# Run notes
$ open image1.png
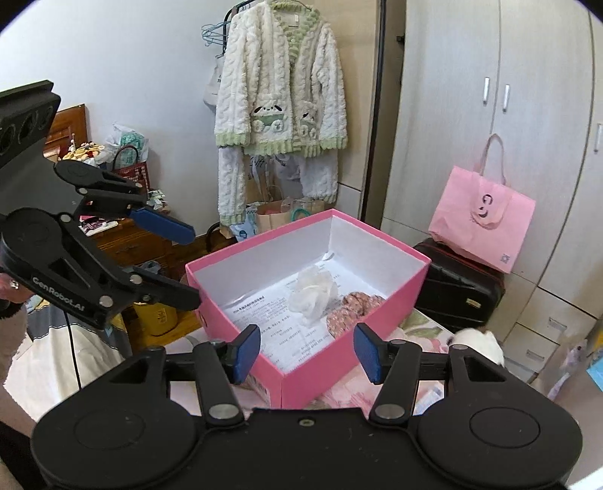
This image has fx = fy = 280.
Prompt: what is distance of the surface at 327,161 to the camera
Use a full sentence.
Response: The photo places the surface at 327,161 at a depth of 122.5 centimeters.

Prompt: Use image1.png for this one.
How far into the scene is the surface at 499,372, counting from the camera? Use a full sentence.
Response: Along the camera's viewing axis, the surface at 499,372 is 6.4 centimeters out.

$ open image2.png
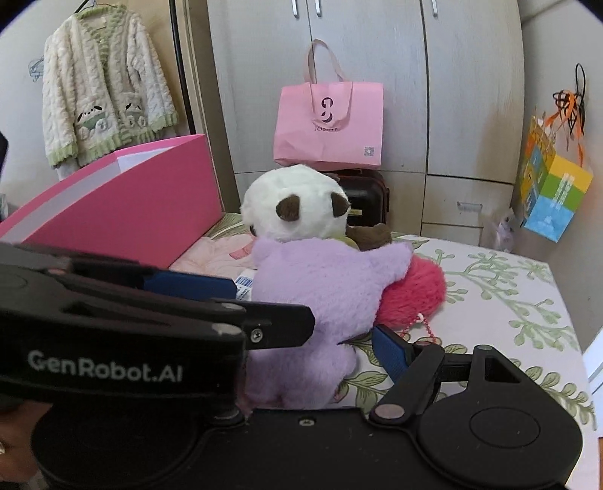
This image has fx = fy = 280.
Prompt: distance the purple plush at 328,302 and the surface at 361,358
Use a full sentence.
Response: Between the purple plush at 328,302 and the surface at 361,358, the distance is 5.3 centimeters.

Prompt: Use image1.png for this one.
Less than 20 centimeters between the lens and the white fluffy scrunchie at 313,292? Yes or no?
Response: No

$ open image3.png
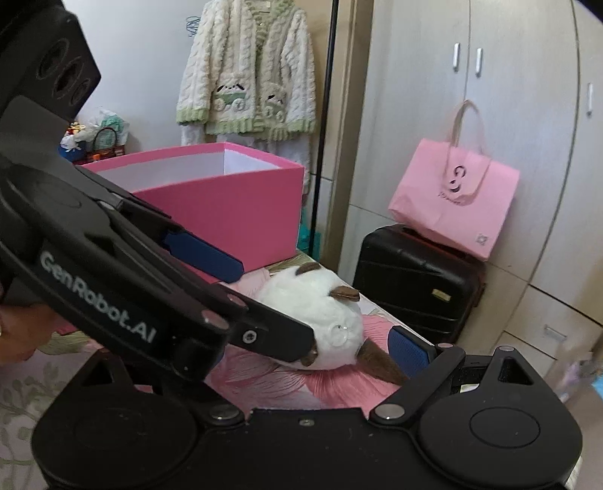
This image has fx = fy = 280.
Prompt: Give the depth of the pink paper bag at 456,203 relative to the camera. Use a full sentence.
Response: The z-distance from the camera to the pink paper bag at 456,203 is 63.5 centimeters.

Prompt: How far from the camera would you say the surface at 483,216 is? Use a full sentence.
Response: The surface at 483,216 has a depth from the camera of 58.7 centimeters.

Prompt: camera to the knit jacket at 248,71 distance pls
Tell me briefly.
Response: The depth of the knit jacket at 248,71 is 82.5 centimeters.

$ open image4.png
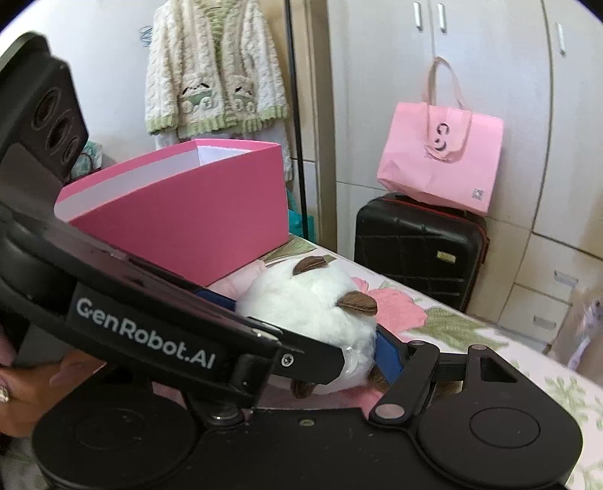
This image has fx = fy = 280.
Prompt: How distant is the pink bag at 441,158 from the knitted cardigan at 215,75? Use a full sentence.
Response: In the real scene, the knitted cardigan at 215,75 and the pink bag at 441,158 are separated by 80.2 centimeters, point to point.

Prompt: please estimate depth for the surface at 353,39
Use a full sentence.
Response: Along the camera's viewing axis, the surface at 353,39 is 66.5 centimeters out.

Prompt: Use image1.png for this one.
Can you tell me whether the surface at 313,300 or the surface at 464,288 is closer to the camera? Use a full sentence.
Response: From the camera's viewpoint, the closer of the surface at 313,300 and the surface at 464,288 is the surface at 313,300.

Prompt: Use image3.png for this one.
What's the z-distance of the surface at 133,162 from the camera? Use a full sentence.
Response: From where the picture was taken, the surface at 133,162 is about 32.0 centimeters away.

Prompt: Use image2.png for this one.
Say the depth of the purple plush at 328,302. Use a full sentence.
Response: The range from the camera to the purple plush at 328,302 is 13.7 centimeters.

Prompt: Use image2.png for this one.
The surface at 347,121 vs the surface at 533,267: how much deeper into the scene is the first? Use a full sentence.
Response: The extra depth of the surface at 347,121 over the surface at 533,267 is 47.6 centimeters.

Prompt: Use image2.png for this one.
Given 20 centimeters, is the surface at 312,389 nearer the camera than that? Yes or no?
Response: Yes

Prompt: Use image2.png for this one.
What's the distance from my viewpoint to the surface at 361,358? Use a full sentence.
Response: As far as I can tell, the surface at 361,358 is 16.5 centimeters from the camera.

